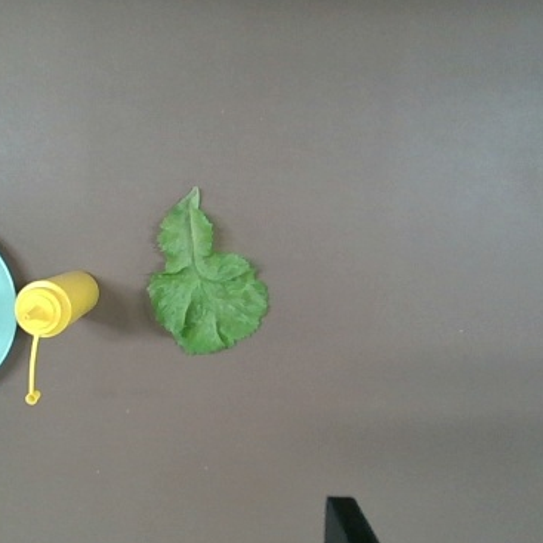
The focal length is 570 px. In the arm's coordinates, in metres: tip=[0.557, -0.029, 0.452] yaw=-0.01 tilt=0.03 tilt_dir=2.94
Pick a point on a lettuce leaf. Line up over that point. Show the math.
Lettuce leaf: pixel (207, 295)
Going straight down, the gripper lands at: (198, 312)
Gap right in the image ≈ 0.010 m
Gap up in the image ≈ 0.017 m
Image right, in the arm's axes = (cos(yaw), sin(yaw)) = (cos(-0.01), sin(-0.01)) = (1.000, -0.010)
Image up, in the arm's axes = (-sin(yaw), cos(yaw)) = (0.010, 1.000)
Move = gap right × image right + gap up × image up = 0.010 × (1.000, -0.010) + 0.017 × (0.010, 1.000) = (0.010, 0.017) m
Goal = tip + move = (0.557, -0.029) + (0.010, 0.017) = (0.567, -0.012) m
Length of the move = √(0.010² + 0.017²) = 0.01972 m
Lined up before the move (within 0.02 m)? 0.01972 < 0.02, so yes
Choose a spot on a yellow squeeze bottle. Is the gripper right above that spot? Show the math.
Yellow squeeze bottle: pixel (51, 305)
Going straight down, the gripper lands at: (198, 312)
Gap right in the image ≈ -0.115 m
Gap up in the image ≈ 0.025 m
Image right, in the arm's axes = (cos(yaw), sin(yaw)) = (cos(-0.01), sin(-0.01)) = (1.000, -0.010)
Image up, in the arm's axes = (-sin(yaw), cos(yaw)) = (0.010, 1.000)
Move = gap right × image right + gap up × image up = -0.115 × (1.000, -0.010) + 0.025 × (0.010, 1.000) = (-0.115, 0.026) m
Goal = tip + move = (0.557, -0.029) + (-0.115, 0.026) = (0.442, -0.003) m
Length of the move = √((-0.115)² + 0.026²) = 0.118 m
Lined up (within 0.02 m)? 0.118 ≥ 0.02, so no
